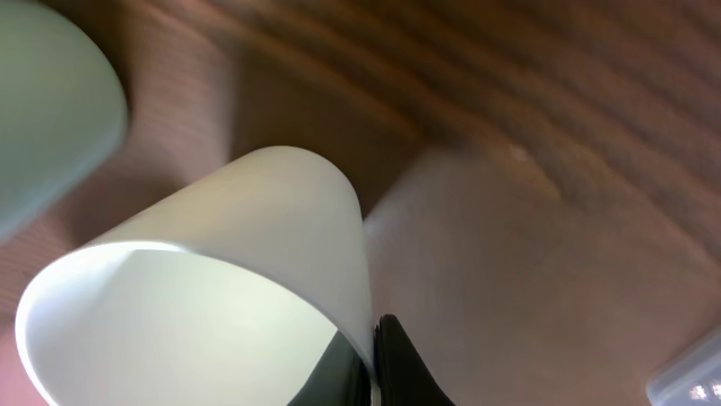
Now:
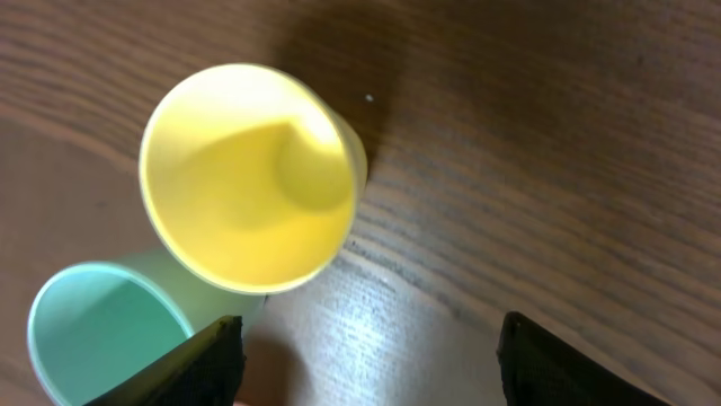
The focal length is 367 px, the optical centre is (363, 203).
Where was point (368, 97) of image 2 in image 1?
out of view
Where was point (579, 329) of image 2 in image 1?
[601, 151]
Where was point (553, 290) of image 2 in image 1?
[577, 89]
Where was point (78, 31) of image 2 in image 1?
out of view
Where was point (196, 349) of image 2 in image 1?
on the gripper
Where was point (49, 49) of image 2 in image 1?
out of view
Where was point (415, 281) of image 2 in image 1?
[361, 79]
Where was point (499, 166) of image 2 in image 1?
out of view
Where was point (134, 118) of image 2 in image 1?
out of view
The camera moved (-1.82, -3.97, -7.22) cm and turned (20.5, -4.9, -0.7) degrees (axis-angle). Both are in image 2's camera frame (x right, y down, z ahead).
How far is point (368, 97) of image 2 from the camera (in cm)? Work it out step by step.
Same point in image 1: out of view, so can't triangulate
Depth ≈ 19.6 cm
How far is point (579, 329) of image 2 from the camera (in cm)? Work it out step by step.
Same point in image 1: (601, 151)
Lens distortion: small
Without the rotation = (601, 151) rotated by (-20.5, 4.9, 0.7) degrees = (653, 288)
Shift in x = 653 - 579 = 74 px
Pixels from centre = 653 - 363 = 290 px
Depth = (focal length · move right - pixels from centre · move ahead) / shift = (367 · (-1.82) - 290 · (-7.22)) / 74 = (-667.94 - (-2093.8)) / 74 = 1425.86 / 74 = 19.3 cm
